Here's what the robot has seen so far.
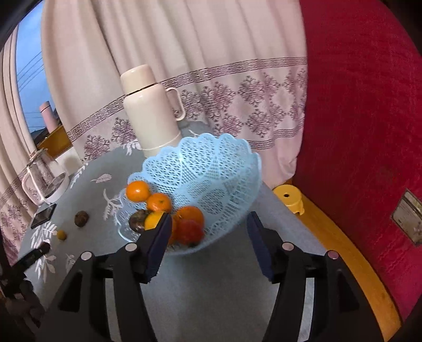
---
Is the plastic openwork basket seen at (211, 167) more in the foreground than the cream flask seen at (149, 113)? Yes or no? Yes.
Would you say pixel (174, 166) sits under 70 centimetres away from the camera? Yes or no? Yes.
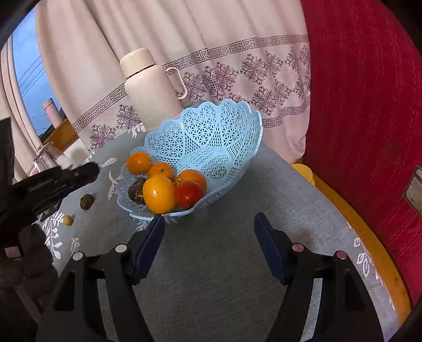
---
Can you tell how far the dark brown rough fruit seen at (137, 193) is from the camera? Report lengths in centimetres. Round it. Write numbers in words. Eighteen centimetres.
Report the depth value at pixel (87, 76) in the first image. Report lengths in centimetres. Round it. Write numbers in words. Forty-one centimetres.
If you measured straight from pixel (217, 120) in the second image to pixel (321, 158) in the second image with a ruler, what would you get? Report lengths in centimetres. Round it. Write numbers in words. Ninety-three centimetres.
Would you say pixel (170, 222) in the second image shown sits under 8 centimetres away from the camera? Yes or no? No.
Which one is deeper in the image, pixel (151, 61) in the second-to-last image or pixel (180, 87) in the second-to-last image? Pixel (180, 87) in the second-to-last image.
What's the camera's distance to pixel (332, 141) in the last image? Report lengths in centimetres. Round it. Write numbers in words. Seventy-three centimetres.
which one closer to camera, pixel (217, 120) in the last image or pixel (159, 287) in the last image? Pixel (159, 287) in the last image.
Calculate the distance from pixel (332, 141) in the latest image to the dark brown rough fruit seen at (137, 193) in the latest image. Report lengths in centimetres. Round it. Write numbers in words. Ninety-nine centimetres.
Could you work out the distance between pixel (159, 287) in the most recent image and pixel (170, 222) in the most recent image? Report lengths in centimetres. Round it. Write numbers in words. Eight centimetres.
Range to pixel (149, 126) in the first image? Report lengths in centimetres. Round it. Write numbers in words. Thirty-seven centimetres.
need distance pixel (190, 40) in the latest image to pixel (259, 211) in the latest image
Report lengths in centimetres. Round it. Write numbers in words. Sixty-two centimetres.
